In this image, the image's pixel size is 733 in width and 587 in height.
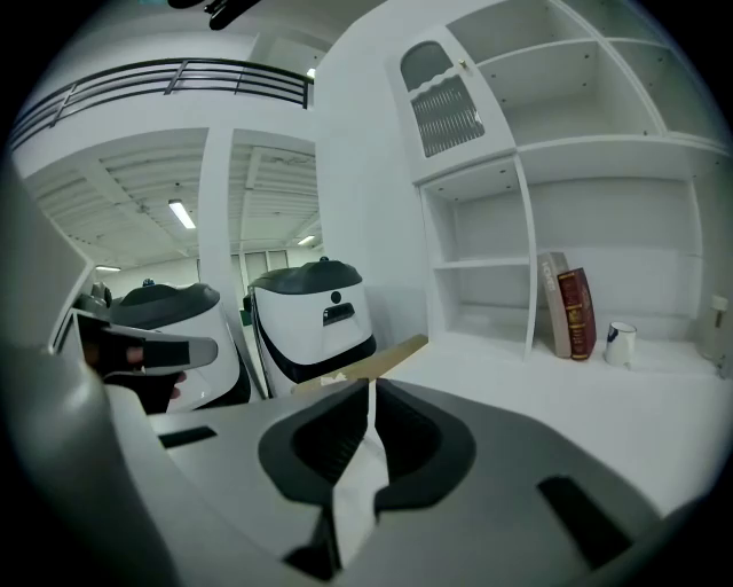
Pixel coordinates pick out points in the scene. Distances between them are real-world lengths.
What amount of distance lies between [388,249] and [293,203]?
3298 millimetres

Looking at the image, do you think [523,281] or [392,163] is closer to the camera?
[523,281]

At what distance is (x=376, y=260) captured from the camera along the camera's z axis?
40.95 inches

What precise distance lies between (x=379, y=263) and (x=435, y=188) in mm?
592

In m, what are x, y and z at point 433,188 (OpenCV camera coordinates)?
(0.194, -0.314, 0.460)

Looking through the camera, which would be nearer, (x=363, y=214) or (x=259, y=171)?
(x=363, y=214)

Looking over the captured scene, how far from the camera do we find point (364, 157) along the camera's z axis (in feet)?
3.09

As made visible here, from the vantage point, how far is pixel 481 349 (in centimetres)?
43.6

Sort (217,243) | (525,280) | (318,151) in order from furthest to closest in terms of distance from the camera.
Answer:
(318,151)
(217,243)
(525,280)

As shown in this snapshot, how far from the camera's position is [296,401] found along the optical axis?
7.2cm

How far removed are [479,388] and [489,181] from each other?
0.54 m

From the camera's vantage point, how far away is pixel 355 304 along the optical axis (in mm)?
826

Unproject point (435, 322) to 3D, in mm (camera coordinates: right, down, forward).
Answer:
(218, 99, 542)

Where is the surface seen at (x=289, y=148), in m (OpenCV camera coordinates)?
(-0.819, -1.474, 1.374)

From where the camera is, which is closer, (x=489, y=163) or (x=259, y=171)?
(x=489, y=163)

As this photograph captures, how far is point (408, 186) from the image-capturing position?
0.76 m

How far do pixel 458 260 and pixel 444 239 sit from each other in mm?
139

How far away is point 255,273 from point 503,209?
21.205 ft

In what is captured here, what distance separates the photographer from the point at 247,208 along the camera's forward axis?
110.15 inches

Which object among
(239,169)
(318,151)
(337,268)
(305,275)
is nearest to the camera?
(305,275)

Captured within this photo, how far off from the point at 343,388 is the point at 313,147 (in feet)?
7.07

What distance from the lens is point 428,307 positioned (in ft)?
1.74

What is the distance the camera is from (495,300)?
563 mm
